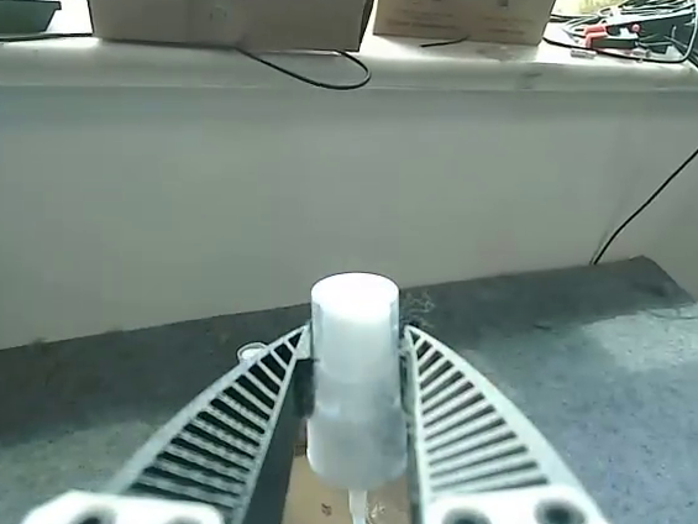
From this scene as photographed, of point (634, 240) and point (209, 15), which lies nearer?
point (209, 15)

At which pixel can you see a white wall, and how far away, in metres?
(316,187), 0.523 metres

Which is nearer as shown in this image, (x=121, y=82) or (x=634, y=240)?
(x=121, y=82)

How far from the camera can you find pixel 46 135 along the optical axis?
0.405m

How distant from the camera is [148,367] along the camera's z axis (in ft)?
1.663

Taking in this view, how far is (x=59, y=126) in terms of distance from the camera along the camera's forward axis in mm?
405

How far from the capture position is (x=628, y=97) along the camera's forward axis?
2.044ft

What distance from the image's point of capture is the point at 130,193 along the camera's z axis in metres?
0.454

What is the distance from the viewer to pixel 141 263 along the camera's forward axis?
19.38 inches

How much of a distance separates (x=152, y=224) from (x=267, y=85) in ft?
0.514

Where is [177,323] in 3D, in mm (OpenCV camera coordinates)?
(-173, 62, 561)

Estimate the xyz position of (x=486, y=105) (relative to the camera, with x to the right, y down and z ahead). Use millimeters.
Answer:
(135, -154, 552)

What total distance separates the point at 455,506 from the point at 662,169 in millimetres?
759

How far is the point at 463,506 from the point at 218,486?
38mm

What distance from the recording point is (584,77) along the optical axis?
1.794ft

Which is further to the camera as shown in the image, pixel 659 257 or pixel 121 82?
pixel 659 257

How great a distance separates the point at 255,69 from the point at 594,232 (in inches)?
20.09

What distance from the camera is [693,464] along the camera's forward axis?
0.498 metres
